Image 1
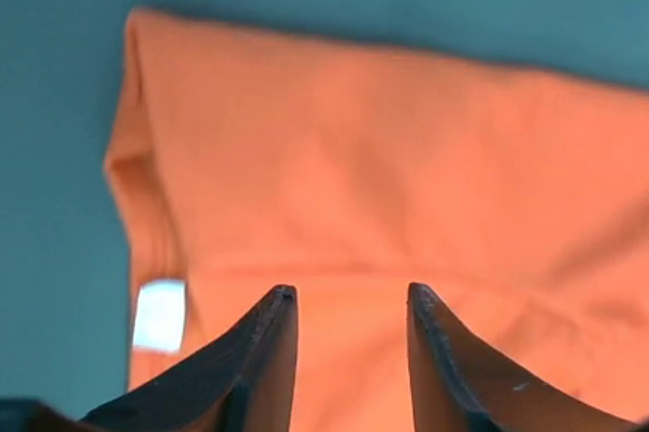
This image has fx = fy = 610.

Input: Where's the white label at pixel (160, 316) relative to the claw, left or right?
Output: Left for the white label at pixel (160, 316).
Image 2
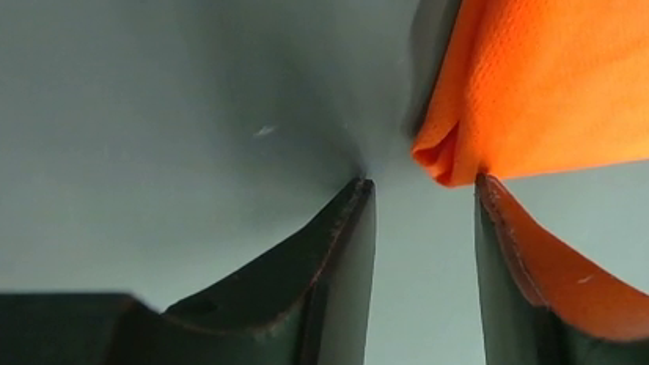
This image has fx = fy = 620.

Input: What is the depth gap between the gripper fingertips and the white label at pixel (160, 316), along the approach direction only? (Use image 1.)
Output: About 3.4cm, forward only.
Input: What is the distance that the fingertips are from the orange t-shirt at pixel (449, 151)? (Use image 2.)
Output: Looks like 1.2cm.
